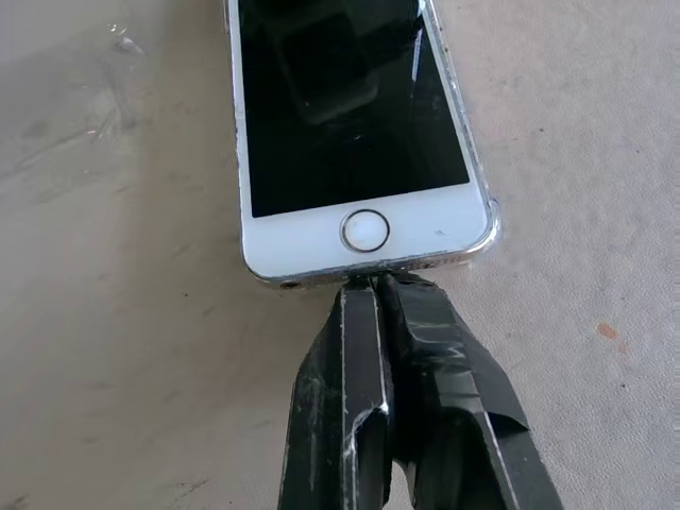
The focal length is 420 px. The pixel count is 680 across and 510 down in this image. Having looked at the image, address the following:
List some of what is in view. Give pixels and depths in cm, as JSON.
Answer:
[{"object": "round home button", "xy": [363, 228], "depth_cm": 9.9}]

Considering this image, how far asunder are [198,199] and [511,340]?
93 millimetres

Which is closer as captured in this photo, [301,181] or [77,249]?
[301,181]

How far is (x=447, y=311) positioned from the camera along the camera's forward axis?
0.253 feet

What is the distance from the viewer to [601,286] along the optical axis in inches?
4.01

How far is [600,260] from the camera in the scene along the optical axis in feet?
0.339

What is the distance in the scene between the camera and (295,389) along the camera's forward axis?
65 millimetres

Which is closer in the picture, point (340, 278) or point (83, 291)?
point (340, 278)

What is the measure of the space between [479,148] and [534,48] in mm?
37

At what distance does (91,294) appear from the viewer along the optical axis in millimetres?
120

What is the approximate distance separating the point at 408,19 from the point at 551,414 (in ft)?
0.358

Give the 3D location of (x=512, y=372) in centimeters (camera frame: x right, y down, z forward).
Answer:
(4.2, 2.8, 9.9)

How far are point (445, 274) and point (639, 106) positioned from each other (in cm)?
7.2

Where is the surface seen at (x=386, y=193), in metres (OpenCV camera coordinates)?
(0.012, -0.014, 0.101)

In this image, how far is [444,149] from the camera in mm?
103

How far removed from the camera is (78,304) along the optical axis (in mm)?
120

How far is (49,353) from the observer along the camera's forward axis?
0.117 metres
